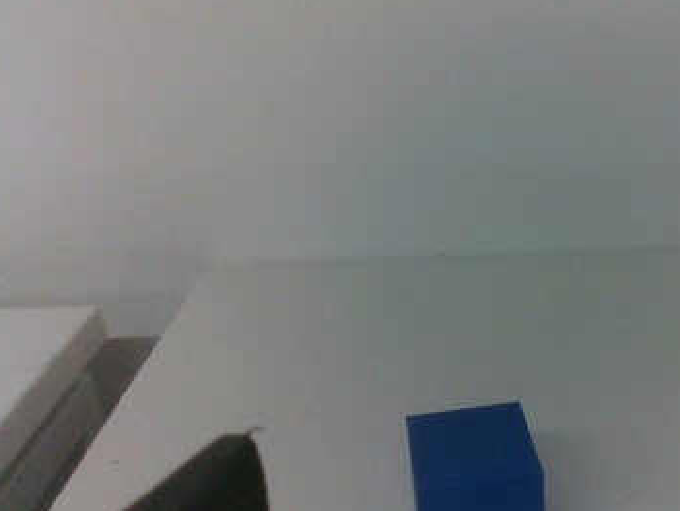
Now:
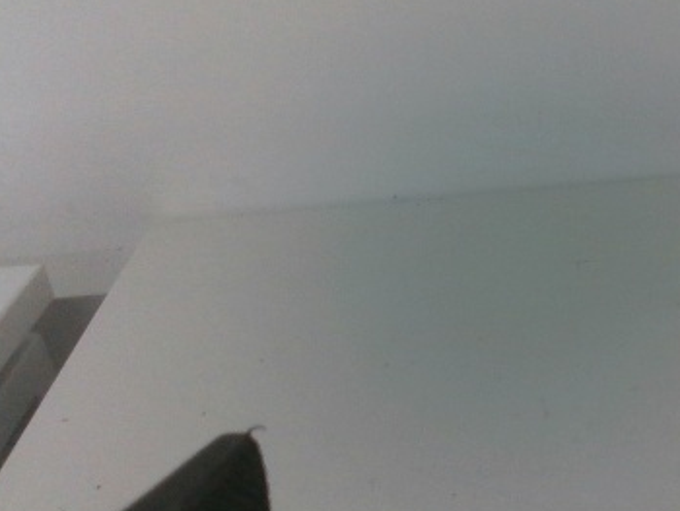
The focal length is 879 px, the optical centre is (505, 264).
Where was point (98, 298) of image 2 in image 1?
[151, 340]
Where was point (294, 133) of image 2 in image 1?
[348, 187]
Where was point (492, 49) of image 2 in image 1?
[545, 113]
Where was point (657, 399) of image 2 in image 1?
out of view
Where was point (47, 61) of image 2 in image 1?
[118, 111]
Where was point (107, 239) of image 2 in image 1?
[162, 284]
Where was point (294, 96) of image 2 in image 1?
[350, 152]
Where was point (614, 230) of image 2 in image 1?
[660, 294]
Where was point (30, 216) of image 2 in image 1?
[90, 258]
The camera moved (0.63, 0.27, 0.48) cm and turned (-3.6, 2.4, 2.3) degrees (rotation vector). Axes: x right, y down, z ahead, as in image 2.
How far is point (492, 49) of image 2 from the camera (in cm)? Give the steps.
In image 1: (545, 113)
Lens distortion: small
Without the rotation = (545, 113) rotated by (3.6, -2.4, -2.3) degrees = (501, 55)
Disparity in x = 501 − 492 = 9 px, too small to triangulate
Estimated depth ≈ 57.8 cm
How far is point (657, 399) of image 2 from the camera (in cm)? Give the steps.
In image 1: out of view, so can't triangulate
Estimated depth ≈ 41.4 cm
